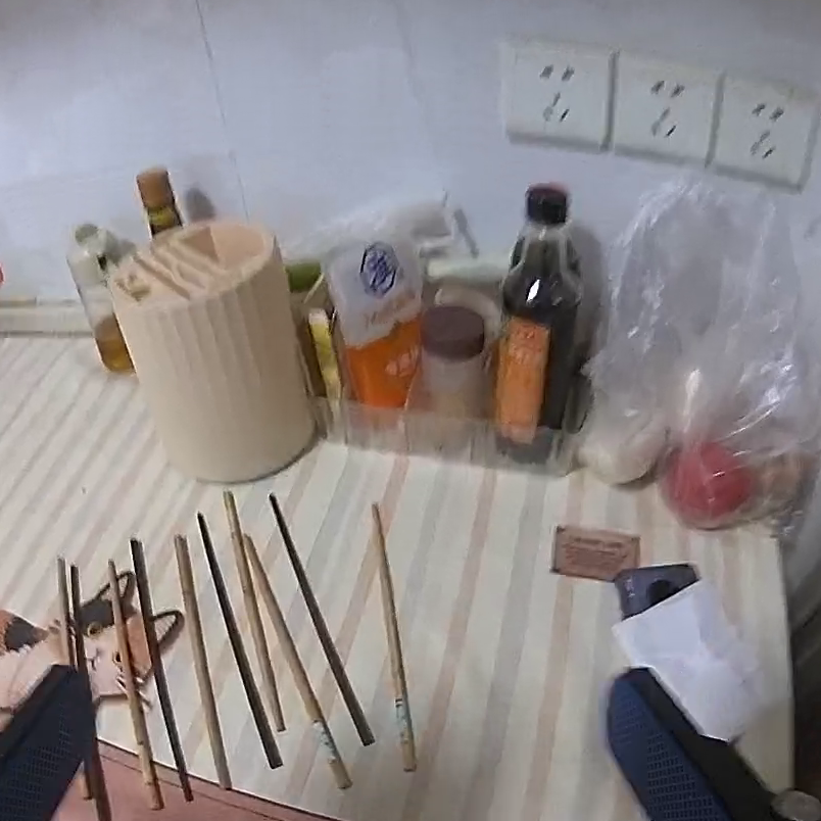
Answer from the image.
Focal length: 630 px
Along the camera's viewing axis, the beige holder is 43.5cm out.
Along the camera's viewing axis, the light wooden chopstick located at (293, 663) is 45.5cm out.
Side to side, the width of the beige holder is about 13.6cm.
